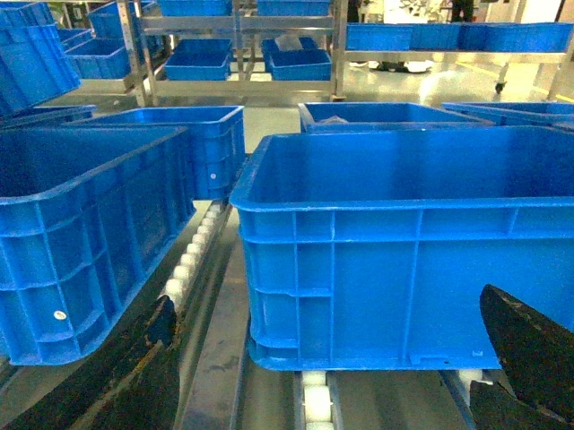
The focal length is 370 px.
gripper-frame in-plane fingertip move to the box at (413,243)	0.081 m to the right, then 0.084 m down
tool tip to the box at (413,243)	0.193 m
